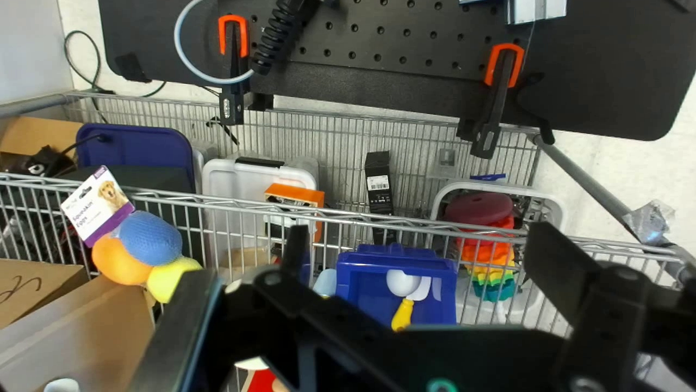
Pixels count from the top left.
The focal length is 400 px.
the surface at [579, 83] range from camera ... 15.3 inches
the surface at [24, 279] depth beyond the surface at [374, 360] ... 20.1 inches
the toys near [121, 261] → the surface at [144, 315] length ... 5.6 inches
farther from lens, the toys near [121, 261] or the surface at [66, 31] ... The surface at [66, 31]
the surface at [144, 315] depth (from camera) ... 25.0 inches
viewer distance to the surface at [646, 145] ... 42.5 inches
the surface at [345, 141] depth value ... 43.8 inches
